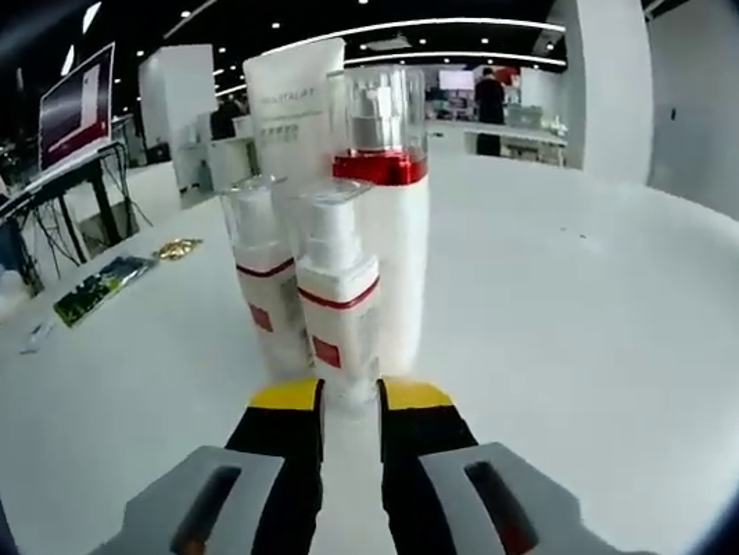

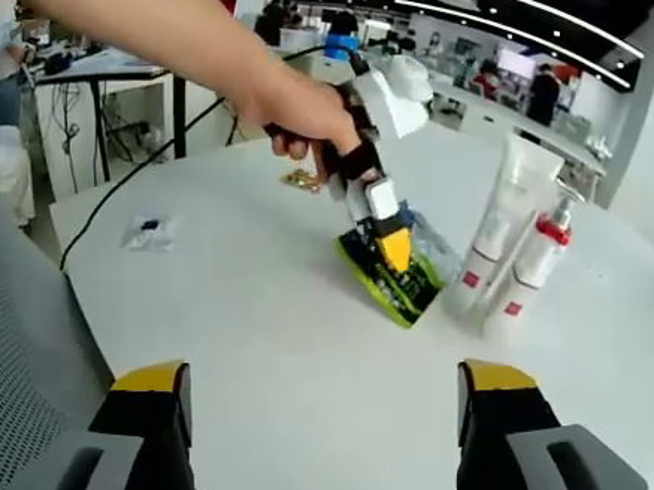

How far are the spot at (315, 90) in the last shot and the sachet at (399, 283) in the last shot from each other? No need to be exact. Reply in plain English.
As the crow flies, the spot at (315, 90) in the last shot to the sachet at (399, 283) in the last shot is 198 mm.
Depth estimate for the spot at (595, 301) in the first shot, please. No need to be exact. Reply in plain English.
The spot at (595, 301) in the first shot sits 218 mm from the camera.
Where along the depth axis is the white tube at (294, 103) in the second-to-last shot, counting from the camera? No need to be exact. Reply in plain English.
The camera sees the white tube at (294, 103) in the second-to-last shot at a depth of 119 mm.
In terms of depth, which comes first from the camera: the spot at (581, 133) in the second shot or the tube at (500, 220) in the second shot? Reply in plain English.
Looking at the spot at (581, 133) in the second shot and the tube at (500, 220) in the second shot, what sits nearer the lens is the tube at (500, 220) in the second shot.
